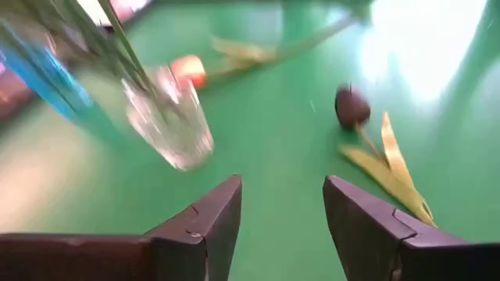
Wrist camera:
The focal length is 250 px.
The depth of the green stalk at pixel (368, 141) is 27.5 centimeters.
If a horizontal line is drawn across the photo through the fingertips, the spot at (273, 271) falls below it.
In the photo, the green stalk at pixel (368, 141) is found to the right of the gripper.
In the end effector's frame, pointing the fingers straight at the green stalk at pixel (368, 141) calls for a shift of 11.6 centimeters to the right and 3.7 centimeters down.
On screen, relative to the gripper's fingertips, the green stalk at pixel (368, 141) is higher.
